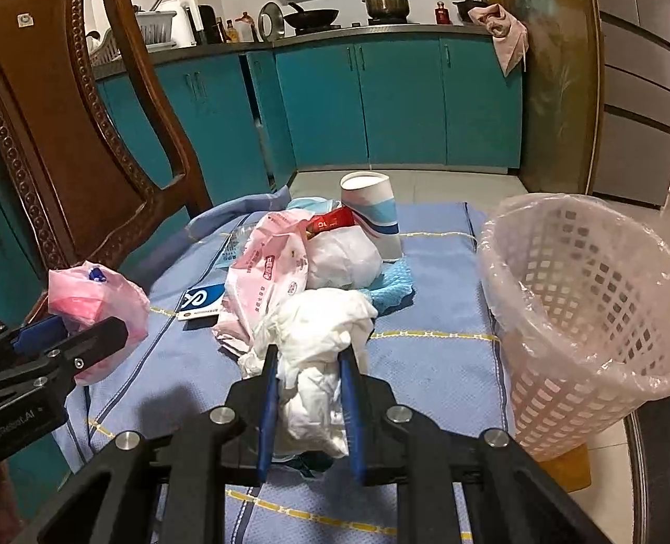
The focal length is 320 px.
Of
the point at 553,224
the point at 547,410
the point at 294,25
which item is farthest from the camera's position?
the point at 294,25

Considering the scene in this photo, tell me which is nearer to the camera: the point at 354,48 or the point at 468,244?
the point at 468,244

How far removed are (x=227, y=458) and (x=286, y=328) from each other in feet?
0.193

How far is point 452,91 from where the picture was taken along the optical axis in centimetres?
132.4

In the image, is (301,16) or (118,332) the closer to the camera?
(118,332)

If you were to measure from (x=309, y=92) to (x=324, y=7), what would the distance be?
2.307 ft

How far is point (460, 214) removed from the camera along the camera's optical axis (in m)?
0.394

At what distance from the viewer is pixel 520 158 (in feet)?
4.738

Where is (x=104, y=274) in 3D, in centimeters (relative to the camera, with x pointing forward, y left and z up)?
(15.6, 13.6, -0.1)

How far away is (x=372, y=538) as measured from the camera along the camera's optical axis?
13.3 cm

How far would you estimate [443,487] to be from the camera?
53 mm

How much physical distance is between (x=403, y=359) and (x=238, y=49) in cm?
134.5

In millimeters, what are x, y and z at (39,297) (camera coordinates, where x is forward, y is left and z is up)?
(222, 298, -26)

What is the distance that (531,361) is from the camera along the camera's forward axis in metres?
0.194

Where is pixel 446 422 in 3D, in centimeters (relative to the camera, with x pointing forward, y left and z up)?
(19.0, -7.6, -10.1)

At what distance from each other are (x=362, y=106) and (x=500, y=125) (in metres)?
0.726

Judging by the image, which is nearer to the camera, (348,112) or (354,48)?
(354,48)

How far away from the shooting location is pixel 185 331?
303 mm

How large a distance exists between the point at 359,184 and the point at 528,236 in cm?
20.2

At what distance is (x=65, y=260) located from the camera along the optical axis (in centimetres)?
24.4

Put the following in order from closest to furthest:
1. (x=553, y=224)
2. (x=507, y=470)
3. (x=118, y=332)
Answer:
(x=507, y=470) → (x=118, y=332) → (x=553, y=224)

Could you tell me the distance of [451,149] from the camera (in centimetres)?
152.3

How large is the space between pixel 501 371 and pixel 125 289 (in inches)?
10.47
